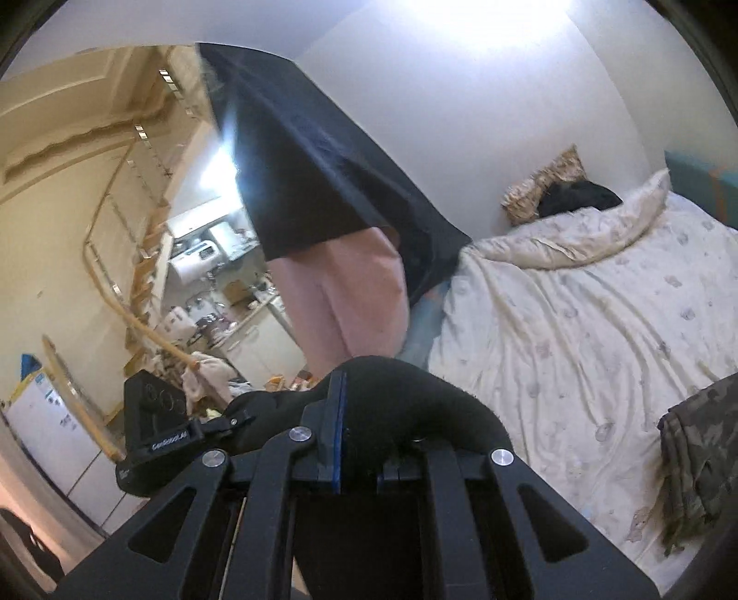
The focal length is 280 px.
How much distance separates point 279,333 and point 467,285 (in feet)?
7.029

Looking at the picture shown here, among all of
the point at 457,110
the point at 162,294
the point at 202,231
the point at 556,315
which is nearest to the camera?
the point at 556,315

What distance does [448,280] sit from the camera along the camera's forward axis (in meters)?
1.188

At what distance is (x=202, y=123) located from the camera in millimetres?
1576

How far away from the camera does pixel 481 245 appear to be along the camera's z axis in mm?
1263

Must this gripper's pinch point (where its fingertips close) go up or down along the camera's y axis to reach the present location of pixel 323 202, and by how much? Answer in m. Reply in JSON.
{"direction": "up", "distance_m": 0.363}

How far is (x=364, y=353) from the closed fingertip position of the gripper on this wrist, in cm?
86.7

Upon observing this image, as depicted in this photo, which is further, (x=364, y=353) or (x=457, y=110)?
(x=457, y=110)

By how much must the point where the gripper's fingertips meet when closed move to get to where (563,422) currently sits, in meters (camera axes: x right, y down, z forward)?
(0.484, 0.234, 0.368)

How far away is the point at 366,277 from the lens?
2.959 feet

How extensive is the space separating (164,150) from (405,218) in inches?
105.65

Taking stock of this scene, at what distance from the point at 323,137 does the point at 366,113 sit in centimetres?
80.9

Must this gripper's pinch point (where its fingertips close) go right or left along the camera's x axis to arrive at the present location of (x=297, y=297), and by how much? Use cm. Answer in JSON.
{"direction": "left", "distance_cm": 20.9}

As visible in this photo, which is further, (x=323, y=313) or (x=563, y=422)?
(x=323, y=313)

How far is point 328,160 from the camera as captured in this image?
870 millimetres

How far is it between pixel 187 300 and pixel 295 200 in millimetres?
2418

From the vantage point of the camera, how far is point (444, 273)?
1163 mm

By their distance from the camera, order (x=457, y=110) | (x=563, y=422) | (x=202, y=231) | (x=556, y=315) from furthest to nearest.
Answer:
(x=202, y=231), (x=457, y=110), (x=556, y=315), (x=563, y=422)

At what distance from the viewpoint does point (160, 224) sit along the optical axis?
2112mm

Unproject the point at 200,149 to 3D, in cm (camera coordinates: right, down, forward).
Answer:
(-130.6, -131.7, 182.7)

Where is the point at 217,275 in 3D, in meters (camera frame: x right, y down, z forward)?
(-1.606, -0.370, 2.954)

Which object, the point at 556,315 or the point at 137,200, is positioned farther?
the point at 137,200

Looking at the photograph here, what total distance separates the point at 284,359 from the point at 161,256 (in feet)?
5.248

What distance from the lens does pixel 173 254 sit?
8.127 feet

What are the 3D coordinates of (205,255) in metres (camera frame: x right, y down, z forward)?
(-1.630, -0.557, 2.711)

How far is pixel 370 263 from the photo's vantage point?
88.2 cm

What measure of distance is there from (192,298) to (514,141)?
3.121 metres
